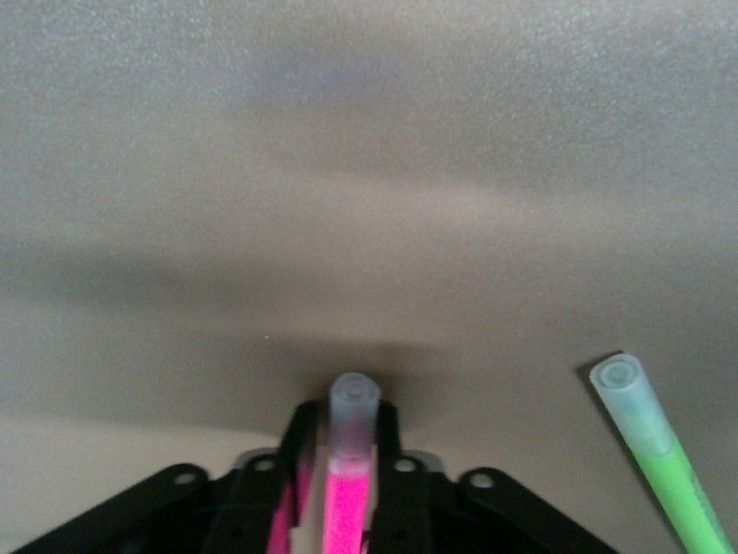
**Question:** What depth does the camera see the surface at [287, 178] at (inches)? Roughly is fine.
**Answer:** Looks like 5in.

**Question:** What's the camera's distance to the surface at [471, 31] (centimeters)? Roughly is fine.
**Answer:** About 10cm from the camera.

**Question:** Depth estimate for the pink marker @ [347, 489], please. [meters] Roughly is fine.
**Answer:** Looks like 0.16m.

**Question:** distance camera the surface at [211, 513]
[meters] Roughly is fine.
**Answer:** That's 0.11m.

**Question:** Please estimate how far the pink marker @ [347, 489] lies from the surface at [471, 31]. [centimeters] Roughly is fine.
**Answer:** Just about 14cm.

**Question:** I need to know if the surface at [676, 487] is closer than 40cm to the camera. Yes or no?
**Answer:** yes

